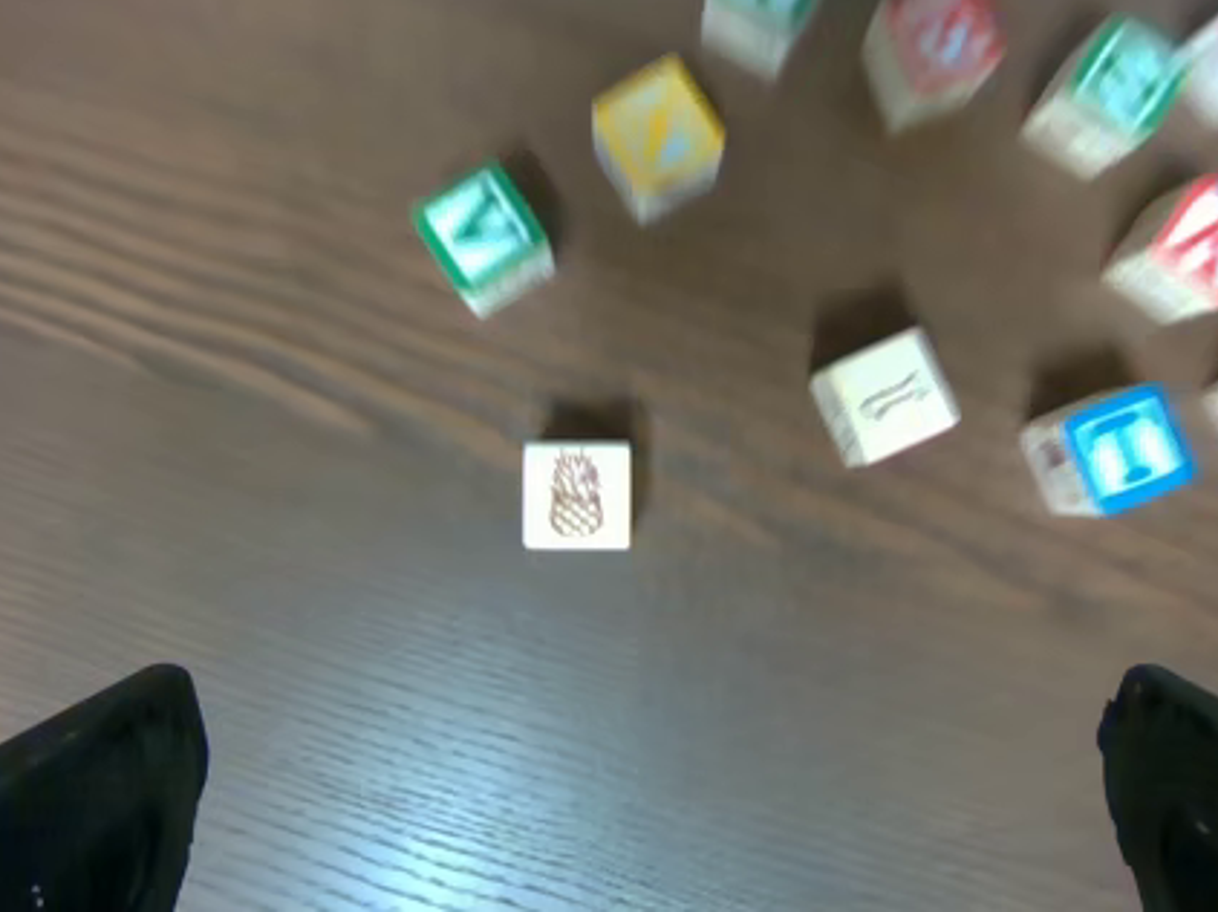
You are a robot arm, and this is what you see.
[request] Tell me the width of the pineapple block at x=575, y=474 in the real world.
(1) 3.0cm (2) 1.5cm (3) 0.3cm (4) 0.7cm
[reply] 1
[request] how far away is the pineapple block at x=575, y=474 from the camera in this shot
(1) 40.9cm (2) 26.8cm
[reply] 2
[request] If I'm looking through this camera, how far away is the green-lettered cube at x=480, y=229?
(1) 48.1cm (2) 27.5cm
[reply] 2
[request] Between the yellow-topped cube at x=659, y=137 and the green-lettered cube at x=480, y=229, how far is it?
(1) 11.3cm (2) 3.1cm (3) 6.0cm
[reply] 3
